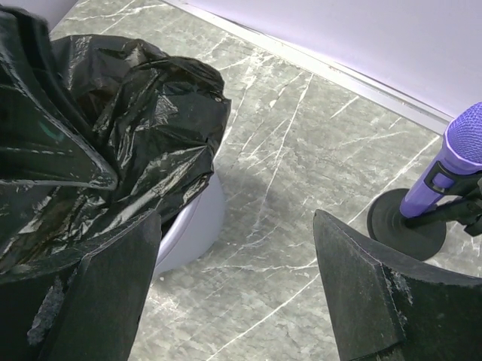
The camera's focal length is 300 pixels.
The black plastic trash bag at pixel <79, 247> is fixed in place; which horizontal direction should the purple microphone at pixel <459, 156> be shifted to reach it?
left

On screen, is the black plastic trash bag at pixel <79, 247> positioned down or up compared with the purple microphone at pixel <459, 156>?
down

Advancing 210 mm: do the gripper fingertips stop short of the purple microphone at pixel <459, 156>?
no

